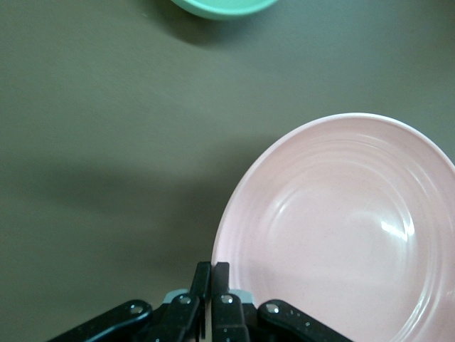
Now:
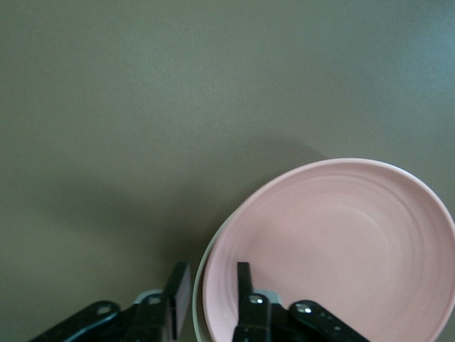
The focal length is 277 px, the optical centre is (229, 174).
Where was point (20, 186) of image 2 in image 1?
hidden
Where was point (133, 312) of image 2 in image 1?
on the gripper
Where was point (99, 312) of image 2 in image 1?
on the gripper
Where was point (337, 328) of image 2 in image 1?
on the gripper
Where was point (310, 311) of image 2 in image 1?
on the gripper
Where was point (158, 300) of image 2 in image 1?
on the gripper
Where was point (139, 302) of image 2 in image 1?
on the gripper
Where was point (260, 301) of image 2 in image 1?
on the gripper
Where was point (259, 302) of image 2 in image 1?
on the gripper
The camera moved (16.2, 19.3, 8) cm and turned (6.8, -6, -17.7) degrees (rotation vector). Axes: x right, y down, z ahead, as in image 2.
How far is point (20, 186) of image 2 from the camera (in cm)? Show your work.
Match in image 1: hidden, so can't triangulate
Depth by eye ≈ 20.2 cm
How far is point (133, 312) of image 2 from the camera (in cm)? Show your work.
Match in image 1: it moves with the camera, so can't triangulate
Depth by eye ≈ 11.8 cm
